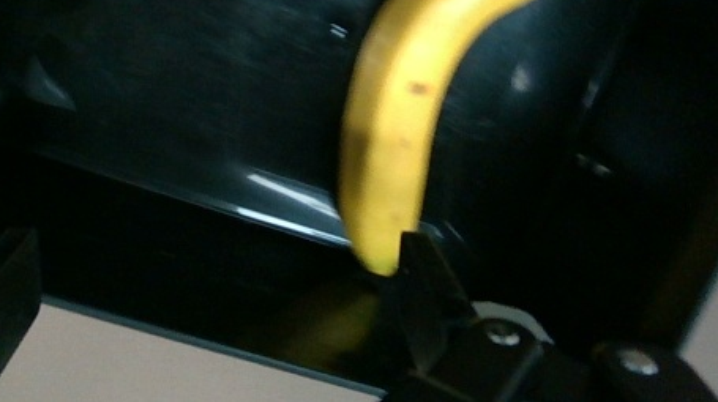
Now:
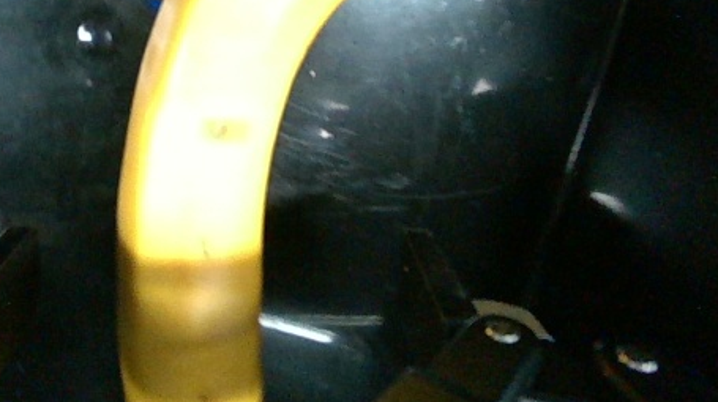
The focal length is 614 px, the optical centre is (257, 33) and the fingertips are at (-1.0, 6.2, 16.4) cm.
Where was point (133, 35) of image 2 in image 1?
[356, 33]
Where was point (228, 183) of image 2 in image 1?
[418, 114]
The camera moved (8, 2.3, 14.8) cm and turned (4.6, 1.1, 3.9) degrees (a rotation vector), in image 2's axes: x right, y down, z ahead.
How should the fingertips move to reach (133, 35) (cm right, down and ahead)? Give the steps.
Match in image 1: (356, 33)
Lens distortion: small
Corrected for the turn = (356, 33) rotated by (-4.6, -1.1, -3.9) degrees = (346, 76)
Disparity in x = 346 - 133 = 213 px
Pixels from centre = 346 - 257 = 89 px
Depth = (focal length * move right - pixels from centre * move ahead) / disparity = (614 * 8 - 89 * 14.8) / 213 = (4912 - 1317.2) / 213 = 3594.8 / 213 = 16.9 cm
Right of the camera = (x - centre x) * depth / focal length = (133 - 257) * 16.9 / 614 = -3.4 cm
Down from the camera = (y - centre y) * depth / focal length = (35 - 33) * 16.9 / 614 = 0.1 cm
Offset = (right, down, depth) - fingertips = (-3.4, 0.1, 16.9) - (-1.0, 6.2, 16.4) = (-2.4, -6.1, 0.5) cm
Between the fingers? no
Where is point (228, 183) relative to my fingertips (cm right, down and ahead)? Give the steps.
Match in image 1: (418, 114)
Lens distortion: small
Corrected for the turn = (418, 114) rotated by (-4.6, -1.1, -3.9) degrees = (414, 153)
Disparity in x = 414 - 228 = 186 px
Pixels from centre = 414 - 257 = 157 px
Depth = (focal length * move right - pixels from centre * move ahead) / disparity = (614 * 8 - 157 * 14.8) / 186 = (4912 - 2323.6) / 186 = 2588.4 / 186 = 13.9 cm
Right of the camera = (x - centre x) * depth / focal length = (228 - 257) * 13.9 / 614 = -0.7 cm
Down from the camera = (y - centre y) * depth / focal length = (183 - 33) * 13.9 / 614 = 3.4 cm
Offset = (right, down, depth) - fingertips = (-0.7, 3.4, 13.9) - (-1.0, 6.2, 16.4) = (0.3, -2.8, -2.5) cm
Between the fingers? no
